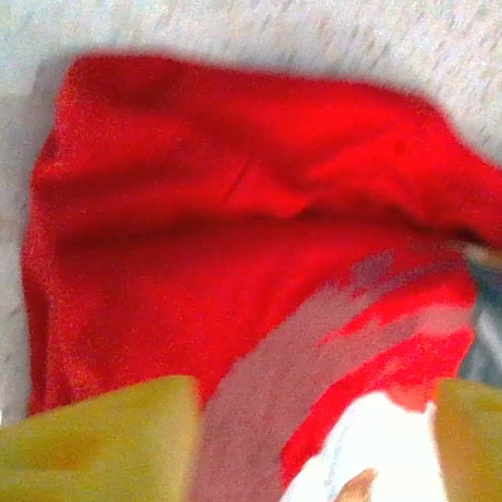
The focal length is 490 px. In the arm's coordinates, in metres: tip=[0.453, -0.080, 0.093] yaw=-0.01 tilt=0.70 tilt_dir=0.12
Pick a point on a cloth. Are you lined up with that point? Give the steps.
Cloth: pixel (245, 232)
Spot straight below the gripper: (195, 300)
Error right in the picture ≈ 0.020 m
Error up in the picture ≈ 0.012 m
Picture right, in the arm's axes = (cos(yaw), sin(yaw)) = (cos(-0.01), sin(-0.01)) = (1.000, -0.010)
Picture up, in the arm's axes = (-sin(yaw), cos(yaw)) = (0.010, 1.000)
Move = error right · picture right + error up · picture up = 0.020 · (1.000, -0.010) + 0.012 · (0.010, 1.000) = (0.020, 0.012) m
Goal = tip + move = (0.453, -0.080) + (0.020, 0.012) = (0.473, -0.068) m
Length of the move = √(0.020² + 0.012²) = 0.023 m
Lined up (within 0.02 m)? 0.023 ≥ 0.02, so no
